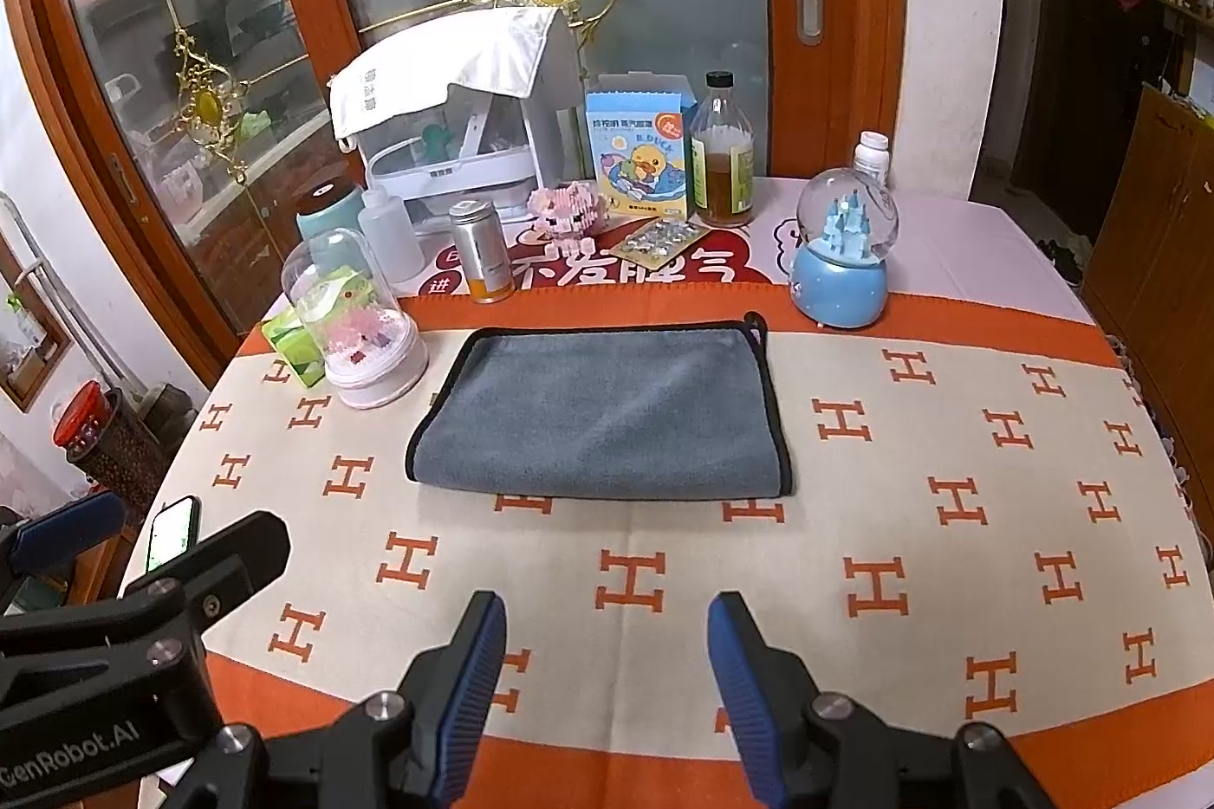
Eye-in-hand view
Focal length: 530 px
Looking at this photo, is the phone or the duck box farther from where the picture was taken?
The duck box.
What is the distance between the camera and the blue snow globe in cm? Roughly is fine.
41 centimeters.
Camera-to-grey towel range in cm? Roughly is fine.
44 centimeters.
